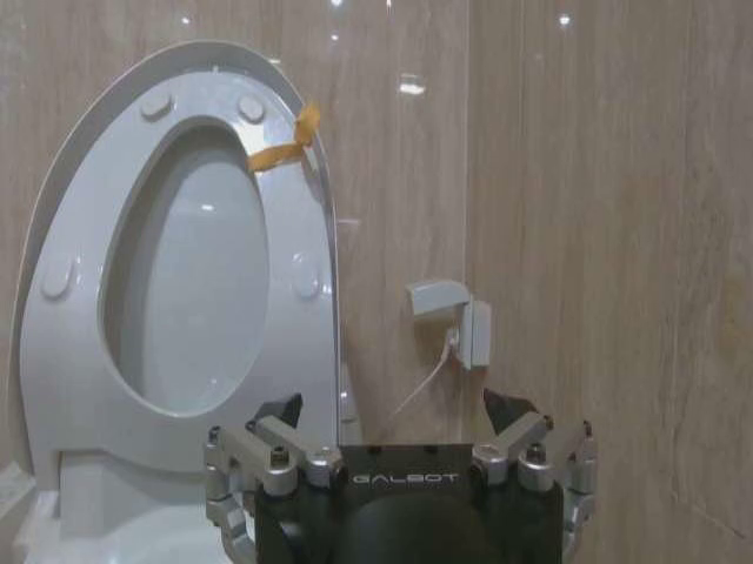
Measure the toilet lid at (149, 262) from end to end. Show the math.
True span ~ 35.2 cm
Endpoints: (31, 268), (334, 253)
Span in the image = sqrt((334 - 31)**2 + (268 - 253)**2) = 303 px
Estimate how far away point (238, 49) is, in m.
0.581
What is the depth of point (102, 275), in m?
0.455
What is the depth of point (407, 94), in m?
0.852
